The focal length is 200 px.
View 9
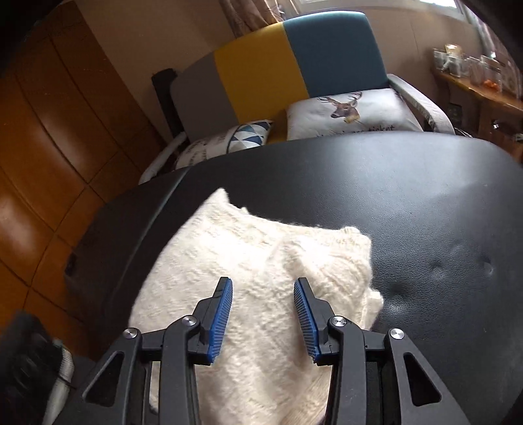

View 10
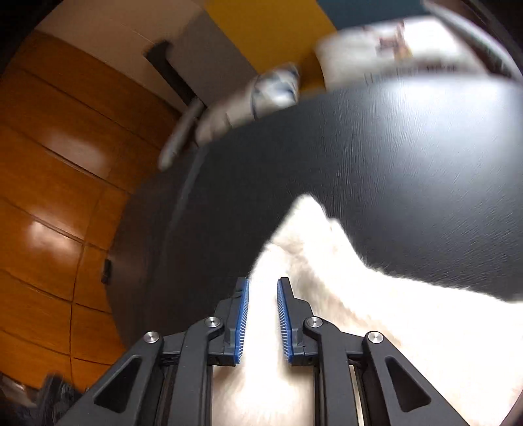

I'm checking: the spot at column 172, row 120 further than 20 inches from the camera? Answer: yes
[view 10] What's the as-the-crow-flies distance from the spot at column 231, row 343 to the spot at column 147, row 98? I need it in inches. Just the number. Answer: 63.3
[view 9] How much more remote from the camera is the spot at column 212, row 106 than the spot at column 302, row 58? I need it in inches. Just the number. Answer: 10.5
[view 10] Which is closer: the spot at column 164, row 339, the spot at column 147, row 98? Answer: spot at column 164, row 339
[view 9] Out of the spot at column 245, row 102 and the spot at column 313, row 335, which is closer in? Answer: spot at column 313, row 335
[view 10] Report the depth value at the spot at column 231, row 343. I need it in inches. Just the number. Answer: 2.7
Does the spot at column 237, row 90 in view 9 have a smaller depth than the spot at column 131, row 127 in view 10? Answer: yes
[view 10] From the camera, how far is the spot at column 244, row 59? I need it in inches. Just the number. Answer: 25.6
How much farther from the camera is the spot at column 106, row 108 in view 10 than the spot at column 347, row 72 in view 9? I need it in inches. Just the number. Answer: 10.1
